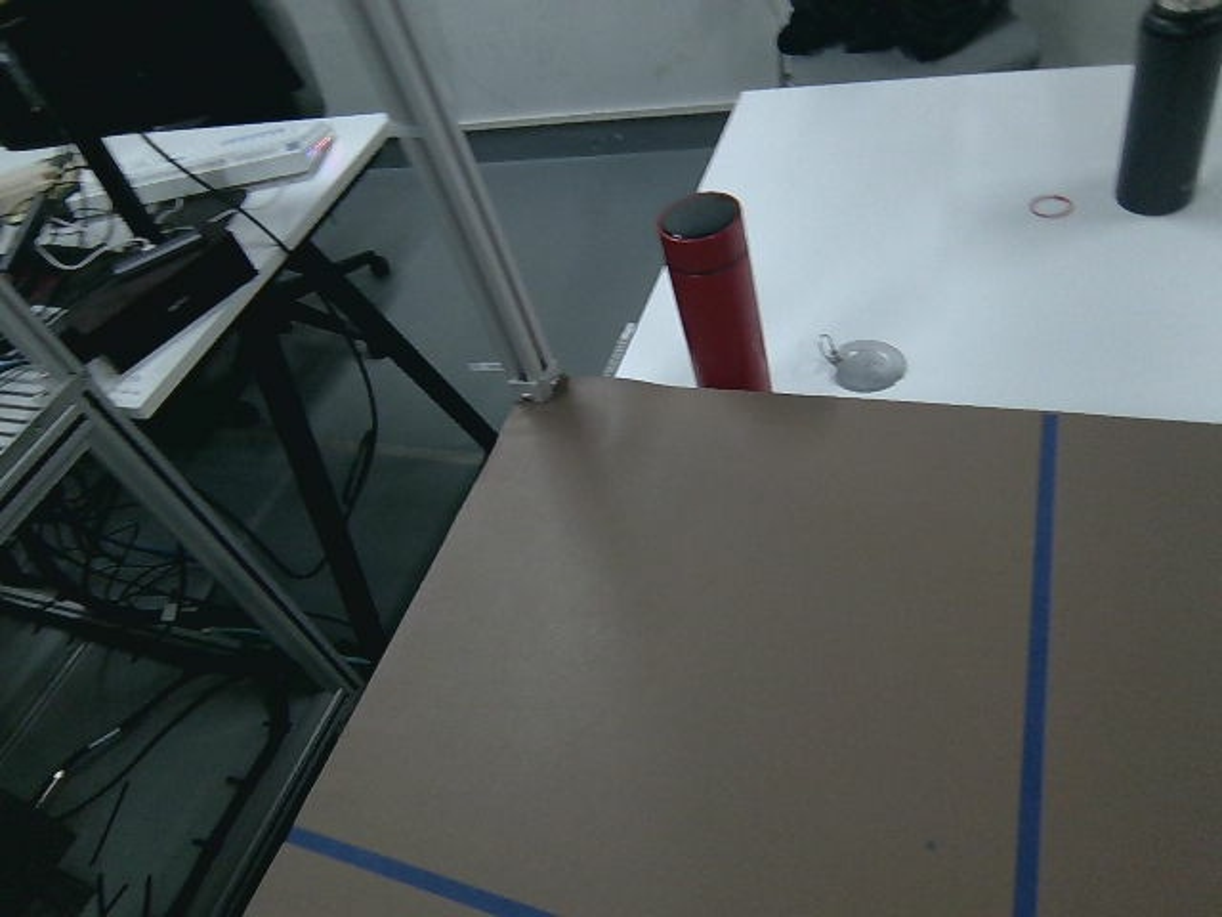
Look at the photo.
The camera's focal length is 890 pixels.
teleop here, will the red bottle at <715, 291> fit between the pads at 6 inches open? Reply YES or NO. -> YES
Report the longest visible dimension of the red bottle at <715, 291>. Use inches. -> 6.2 inches
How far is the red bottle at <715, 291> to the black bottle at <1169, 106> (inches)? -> 16.6 inches
